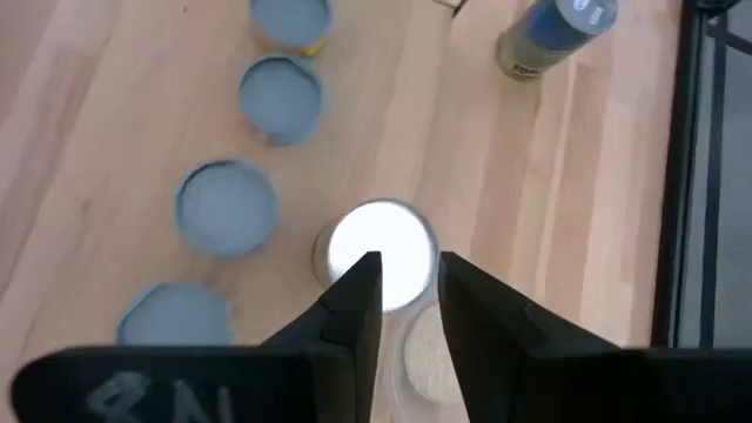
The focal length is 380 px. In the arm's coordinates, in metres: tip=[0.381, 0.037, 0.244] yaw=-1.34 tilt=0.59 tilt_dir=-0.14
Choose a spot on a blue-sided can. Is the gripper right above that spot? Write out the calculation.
Blue-sided can: pixel (552, 34)
Going straight down, the gripper lands at: (327, 278)
Offset right in the picture ≈ 0.198 m
Offset up in the picture ≈ 0.229 m
Picture right, in the arm's axes = (cos(yaw), sin(yaw)) = (cos(-1.34), sin(-1.34)) = (0.229, -0.973)
Picture up, in the arm's axes = (-sin(yaw), cos(yaw)) = (0.973, 0.229)
Move = offset right × picture right + offset up × picture up = 0.198 × (0.229, -0.973) + 0.229 × (0.973, 0.229) = (0.268, -0.140) m
Target = tip + move = (0.381, 0.037) + (0.268, -0.140) = (0.649, -0.103) m
Length of the move = √(0.268² + (-0.140)²) = 0.302 m
Lined up (within 0.02 m)? 0.302 ≥ 0.02, so no
